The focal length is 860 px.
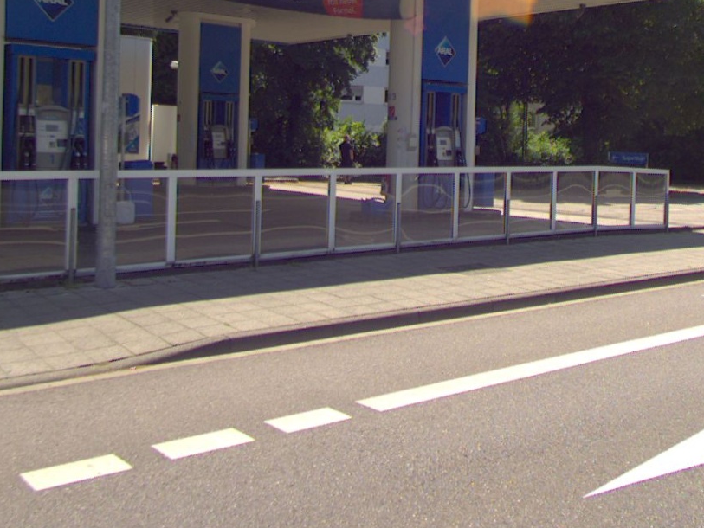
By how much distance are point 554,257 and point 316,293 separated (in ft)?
13.7

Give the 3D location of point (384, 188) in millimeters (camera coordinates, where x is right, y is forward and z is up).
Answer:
(619, 16095, 1371)

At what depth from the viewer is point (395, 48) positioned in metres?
16.0

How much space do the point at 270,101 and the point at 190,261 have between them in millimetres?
26587

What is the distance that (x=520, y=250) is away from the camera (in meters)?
11.9

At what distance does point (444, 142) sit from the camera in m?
16.6

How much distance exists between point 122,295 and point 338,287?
2.10 meters

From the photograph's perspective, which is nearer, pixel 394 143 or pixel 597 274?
pixel 597 274

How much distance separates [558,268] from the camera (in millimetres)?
10547

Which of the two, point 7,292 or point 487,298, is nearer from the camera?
point 7,292

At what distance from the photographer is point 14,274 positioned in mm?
8990

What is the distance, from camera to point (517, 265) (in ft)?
35.0

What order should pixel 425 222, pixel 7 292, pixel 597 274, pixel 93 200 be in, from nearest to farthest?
pixel 7 292, pixel 597 274, pixel 93 200, pixel 425 222

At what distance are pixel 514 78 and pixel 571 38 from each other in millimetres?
7772

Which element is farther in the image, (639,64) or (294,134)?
(294,134)

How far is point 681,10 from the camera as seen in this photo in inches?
1149

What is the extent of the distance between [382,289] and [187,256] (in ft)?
9.10

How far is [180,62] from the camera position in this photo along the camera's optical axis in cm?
2288

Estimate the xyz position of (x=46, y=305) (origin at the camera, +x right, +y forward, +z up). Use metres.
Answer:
(-2.67, 7.71, -0.33)

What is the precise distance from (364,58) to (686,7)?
14666mm

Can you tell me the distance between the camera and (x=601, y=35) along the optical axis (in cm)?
3007

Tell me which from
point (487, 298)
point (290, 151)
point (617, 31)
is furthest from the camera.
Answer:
point (290, 151)

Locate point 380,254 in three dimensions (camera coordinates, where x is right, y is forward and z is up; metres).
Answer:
(0.37, 11.05, 0.14)
